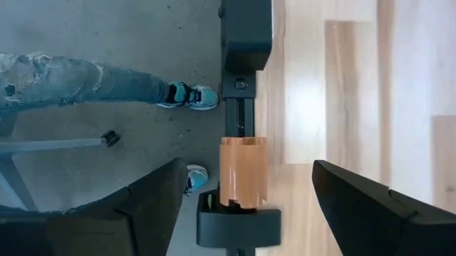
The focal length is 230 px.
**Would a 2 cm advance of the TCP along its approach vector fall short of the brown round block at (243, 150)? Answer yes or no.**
yes

